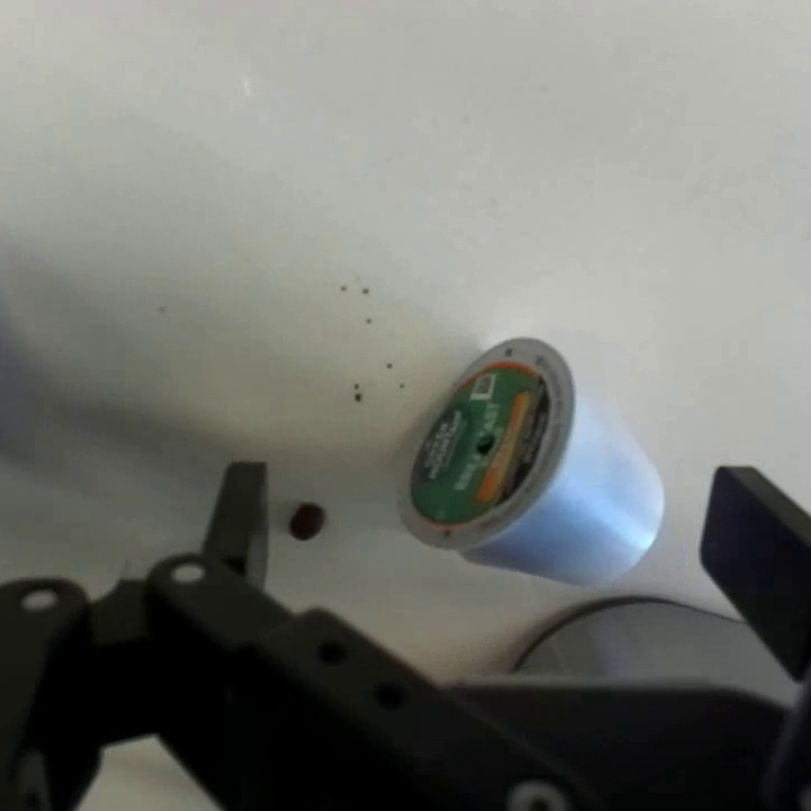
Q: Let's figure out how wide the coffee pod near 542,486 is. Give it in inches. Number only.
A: 2.1
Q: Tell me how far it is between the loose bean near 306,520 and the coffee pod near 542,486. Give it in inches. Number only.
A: 3.0
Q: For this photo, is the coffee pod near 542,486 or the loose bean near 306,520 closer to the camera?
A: coffee pod
